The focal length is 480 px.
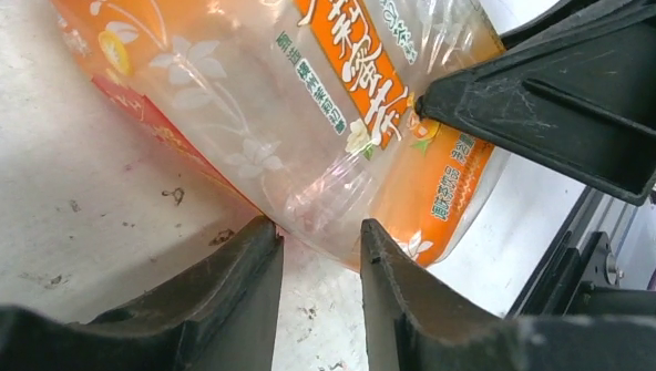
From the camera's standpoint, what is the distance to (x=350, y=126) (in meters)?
0.144

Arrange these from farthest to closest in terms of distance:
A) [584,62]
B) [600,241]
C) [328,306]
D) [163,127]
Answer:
[600,241], [328,306], [584,62], [163,127]

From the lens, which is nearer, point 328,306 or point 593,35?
point 593,35

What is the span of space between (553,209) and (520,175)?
6.5cm

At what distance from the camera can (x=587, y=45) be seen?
16.0 cm

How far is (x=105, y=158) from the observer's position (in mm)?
151

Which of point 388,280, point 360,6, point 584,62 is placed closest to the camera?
point 388,280

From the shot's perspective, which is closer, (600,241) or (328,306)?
(328,306)

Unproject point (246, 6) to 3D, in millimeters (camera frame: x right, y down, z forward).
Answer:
(-19, -43, 114)

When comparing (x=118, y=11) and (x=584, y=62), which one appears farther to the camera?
(x=584, y=62)

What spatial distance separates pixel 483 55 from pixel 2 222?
16.8 centimetres

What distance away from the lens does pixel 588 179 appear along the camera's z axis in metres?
0.166

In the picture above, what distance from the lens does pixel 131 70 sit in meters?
0.105

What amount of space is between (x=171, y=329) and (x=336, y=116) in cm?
8.9

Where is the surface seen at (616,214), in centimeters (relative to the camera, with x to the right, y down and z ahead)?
(30.6, 3.0, 50.1)

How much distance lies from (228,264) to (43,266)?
0.230 ft

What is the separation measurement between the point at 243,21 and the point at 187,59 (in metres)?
0.016

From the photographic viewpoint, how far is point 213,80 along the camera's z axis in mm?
115

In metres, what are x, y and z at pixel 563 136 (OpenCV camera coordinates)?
(0.083, -0.017, 0.168)

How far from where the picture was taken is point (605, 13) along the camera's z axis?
0.157 meters

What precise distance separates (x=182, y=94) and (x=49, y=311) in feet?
0.254

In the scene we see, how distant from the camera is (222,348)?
0.257 ft

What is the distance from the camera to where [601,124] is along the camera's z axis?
0.166 metres
